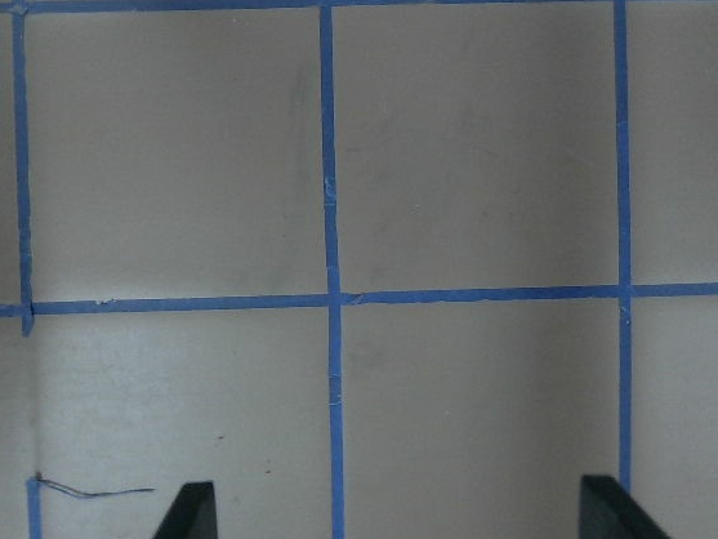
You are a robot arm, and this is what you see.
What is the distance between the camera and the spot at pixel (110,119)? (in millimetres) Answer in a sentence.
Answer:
Seen from the camera, the spot at pixel (110,119) lies at a depth of 475 millimetres.
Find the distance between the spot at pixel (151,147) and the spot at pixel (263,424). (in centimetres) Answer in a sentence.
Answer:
The direct distance between the spot at pixel (151,147) and the spot at pixel (263,424) works out to 24.1 centimetres.
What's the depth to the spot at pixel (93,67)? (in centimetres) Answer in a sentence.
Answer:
The estimated depth of the spot at pixel (93,67) from the camera is 47.4 centimetres.
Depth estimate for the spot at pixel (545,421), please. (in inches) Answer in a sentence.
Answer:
The z-distance from the camera to the spot at pixel (545,421) is 19.5 inches.
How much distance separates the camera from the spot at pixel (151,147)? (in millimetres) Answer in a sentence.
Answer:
From the viewpoint of this photo, the spot at pixel (151,147) is 477 millimetres away.
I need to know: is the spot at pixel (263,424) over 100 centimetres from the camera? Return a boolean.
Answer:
false
